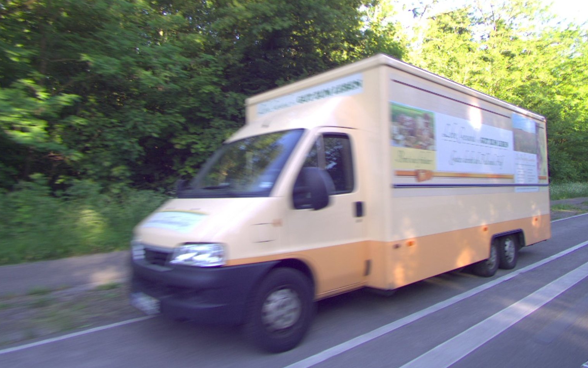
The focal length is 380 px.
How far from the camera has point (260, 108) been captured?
561 centimetres

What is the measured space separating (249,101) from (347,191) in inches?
101

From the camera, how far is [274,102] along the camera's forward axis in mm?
5365

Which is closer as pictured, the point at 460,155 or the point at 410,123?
the point at 410,123

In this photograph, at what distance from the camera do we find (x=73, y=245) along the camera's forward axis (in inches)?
288

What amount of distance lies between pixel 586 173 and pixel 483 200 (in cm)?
4129

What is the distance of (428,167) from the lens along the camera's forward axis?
456cm

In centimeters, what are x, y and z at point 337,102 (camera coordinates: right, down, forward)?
(47, -86, 418)

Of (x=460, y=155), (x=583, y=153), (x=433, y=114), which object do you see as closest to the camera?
(x=433, y=114)

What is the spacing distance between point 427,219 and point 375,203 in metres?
0.76

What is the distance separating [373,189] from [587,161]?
141ft

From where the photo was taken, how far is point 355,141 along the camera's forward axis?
13.9 feet

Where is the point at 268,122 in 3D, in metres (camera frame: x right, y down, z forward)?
(-0.30, -0.71, 4.54)

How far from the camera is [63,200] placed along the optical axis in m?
9.32

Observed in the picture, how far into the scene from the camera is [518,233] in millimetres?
6705

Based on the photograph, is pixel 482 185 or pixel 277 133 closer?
pixel 277 133

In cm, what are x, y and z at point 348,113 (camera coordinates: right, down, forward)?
(61, -75, 425)

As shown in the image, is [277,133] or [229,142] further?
[229,142]

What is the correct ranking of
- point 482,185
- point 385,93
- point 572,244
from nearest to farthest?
point 385,93, point 482,185, point 572,244

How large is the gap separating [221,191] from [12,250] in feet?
17.5

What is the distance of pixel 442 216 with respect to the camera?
477cm

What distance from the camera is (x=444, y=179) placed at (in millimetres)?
4802

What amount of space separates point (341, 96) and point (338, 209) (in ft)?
4.06
